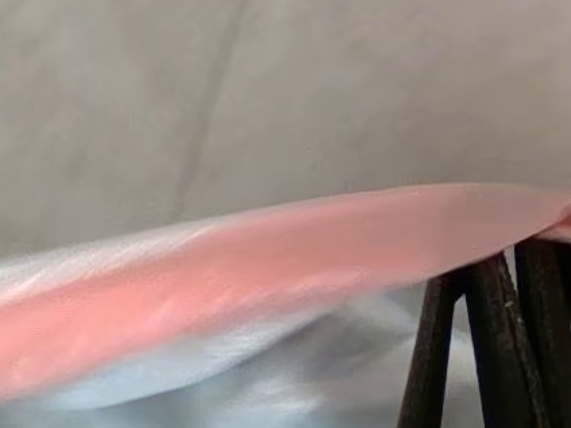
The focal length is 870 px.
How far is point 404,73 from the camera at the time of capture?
381mm

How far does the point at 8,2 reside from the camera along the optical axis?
0.533 metres

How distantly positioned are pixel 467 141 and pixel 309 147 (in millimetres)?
82

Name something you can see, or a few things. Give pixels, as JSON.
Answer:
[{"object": "pink-red rim band", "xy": [116, 307]}]

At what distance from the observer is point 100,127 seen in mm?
499

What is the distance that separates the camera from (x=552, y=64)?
33.8 centimetres

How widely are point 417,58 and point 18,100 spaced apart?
26.2cm

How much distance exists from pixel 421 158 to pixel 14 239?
11.10 inches

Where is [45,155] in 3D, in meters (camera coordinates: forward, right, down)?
(0.529, -0.133, -0.032)

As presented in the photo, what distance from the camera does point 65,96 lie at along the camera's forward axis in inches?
20.18

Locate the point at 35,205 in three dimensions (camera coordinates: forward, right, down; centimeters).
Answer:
(53.8, -14.1, -0.4)

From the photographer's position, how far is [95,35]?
0.494 m

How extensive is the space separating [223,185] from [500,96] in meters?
0.157

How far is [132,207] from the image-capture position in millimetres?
491

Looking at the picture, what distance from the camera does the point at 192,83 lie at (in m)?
0.455
